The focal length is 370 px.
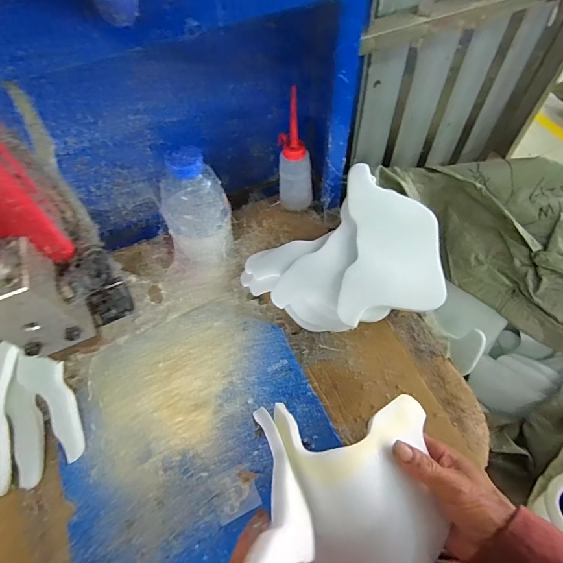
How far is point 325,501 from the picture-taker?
1.067ft

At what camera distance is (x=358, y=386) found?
1.491 feet

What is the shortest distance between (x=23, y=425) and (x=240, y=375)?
26.0 cm

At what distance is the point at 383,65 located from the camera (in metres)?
0.625

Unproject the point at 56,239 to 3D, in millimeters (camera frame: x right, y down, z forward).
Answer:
(-124, -24, 204)

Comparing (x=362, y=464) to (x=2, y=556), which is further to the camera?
(x=2, y=556)

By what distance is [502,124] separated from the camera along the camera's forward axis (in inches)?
34.13

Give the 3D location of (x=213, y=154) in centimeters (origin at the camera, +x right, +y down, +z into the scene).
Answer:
(-10.2, -19.0, 55.2)

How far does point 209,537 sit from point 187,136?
48.9 cm

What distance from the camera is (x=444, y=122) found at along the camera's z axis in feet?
2.827

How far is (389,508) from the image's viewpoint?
0.321 metres

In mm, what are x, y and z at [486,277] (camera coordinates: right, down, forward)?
(382, -8, 685)

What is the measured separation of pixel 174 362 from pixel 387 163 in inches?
22.48

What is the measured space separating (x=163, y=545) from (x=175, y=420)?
12.1cm

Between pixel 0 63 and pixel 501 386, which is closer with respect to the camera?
pixel 0 63

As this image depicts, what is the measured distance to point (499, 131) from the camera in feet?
2.901

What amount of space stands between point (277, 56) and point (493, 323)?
601 millimetres

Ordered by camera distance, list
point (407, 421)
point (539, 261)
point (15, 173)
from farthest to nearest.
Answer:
point (539, 261), point (407, 421), point (15, 173)

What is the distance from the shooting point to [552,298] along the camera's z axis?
25.06 inches

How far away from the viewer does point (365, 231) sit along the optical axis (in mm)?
518

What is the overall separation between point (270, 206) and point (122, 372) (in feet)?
1.094

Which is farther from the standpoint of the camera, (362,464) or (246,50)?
(246,50)

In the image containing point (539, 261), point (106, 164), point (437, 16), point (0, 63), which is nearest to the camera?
point (0, 63)
